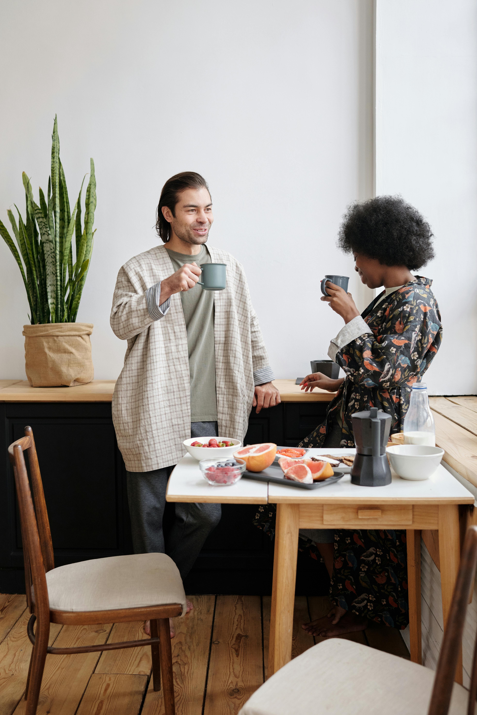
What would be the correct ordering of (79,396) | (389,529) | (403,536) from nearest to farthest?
1. (389,529)
2. (403,536)
3. (79,396)

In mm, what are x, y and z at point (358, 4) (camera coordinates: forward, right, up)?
(2881, 609, 1790)

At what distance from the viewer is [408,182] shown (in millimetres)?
2803

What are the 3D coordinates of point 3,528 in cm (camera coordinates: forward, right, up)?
(268, -111, -81)

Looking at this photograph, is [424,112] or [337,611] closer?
[337,611]

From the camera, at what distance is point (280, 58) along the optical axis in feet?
9.55

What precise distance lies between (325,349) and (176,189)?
1183mm

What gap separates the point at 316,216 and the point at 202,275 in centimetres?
118

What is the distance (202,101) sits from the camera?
2941 mm

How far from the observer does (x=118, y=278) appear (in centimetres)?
235

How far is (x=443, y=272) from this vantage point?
2.82m

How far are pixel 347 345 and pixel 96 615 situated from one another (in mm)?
1132

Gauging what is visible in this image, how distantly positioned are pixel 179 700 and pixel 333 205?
2307 millimetres

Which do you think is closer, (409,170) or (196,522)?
(196,522)

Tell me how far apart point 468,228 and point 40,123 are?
2259 millimetres

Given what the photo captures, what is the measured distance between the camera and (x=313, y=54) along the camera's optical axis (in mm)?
2900

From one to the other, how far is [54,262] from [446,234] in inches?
74.9

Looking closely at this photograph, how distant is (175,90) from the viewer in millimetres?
2945

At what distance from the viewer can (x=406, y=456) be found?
1506 millimetres

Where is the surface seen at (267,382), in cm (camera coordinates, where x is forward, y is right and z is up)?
(252, 13, -11)

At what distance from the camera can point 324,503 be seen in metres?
1.41

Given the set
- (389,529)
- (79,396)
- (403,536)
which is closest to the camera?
(389,529)

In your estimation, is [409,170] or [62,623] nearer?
[62,623]
